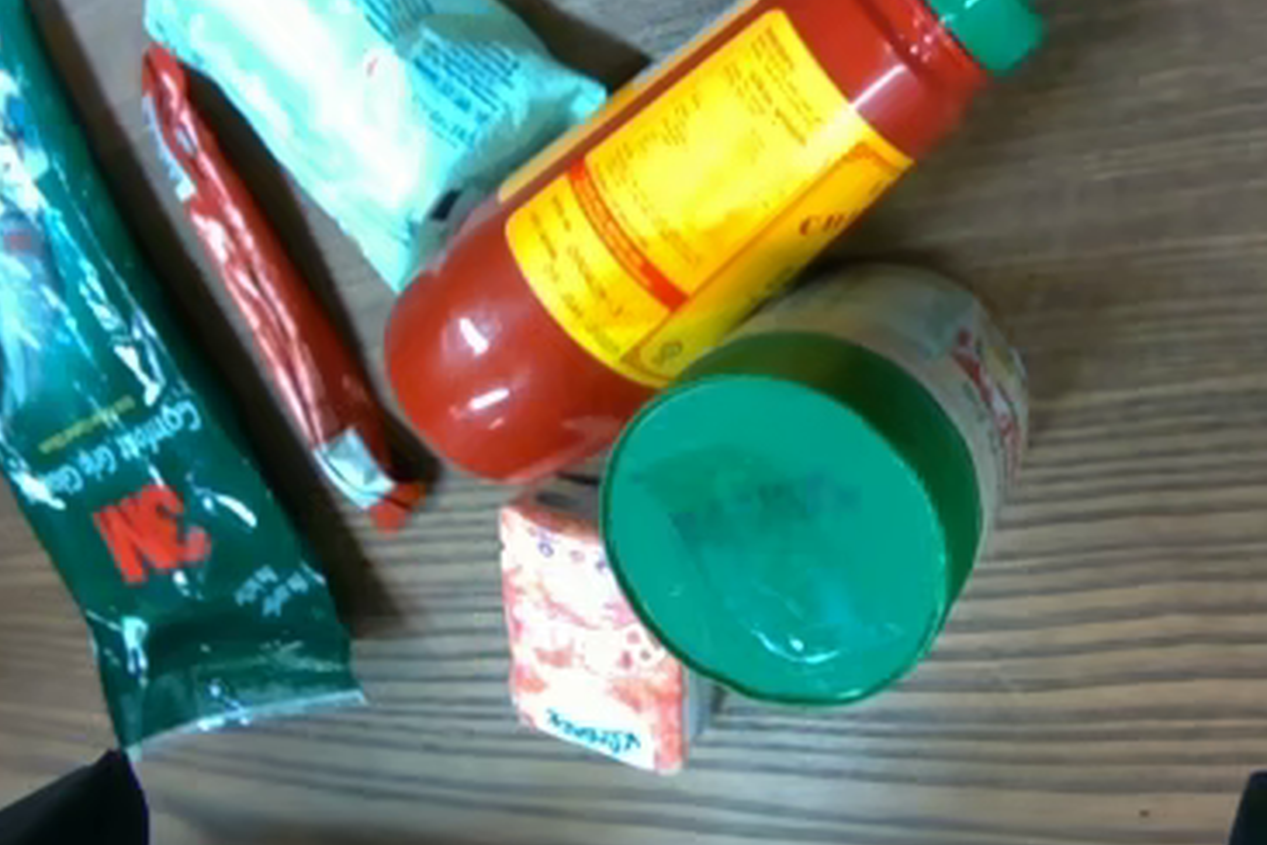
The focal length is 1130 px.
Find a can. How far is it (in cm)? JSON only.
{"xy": [815, 465], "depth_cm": 18.6}
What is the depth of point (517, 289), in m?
0.228
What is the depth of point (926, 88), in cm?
20.2
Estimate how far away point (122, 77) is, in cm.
33.6
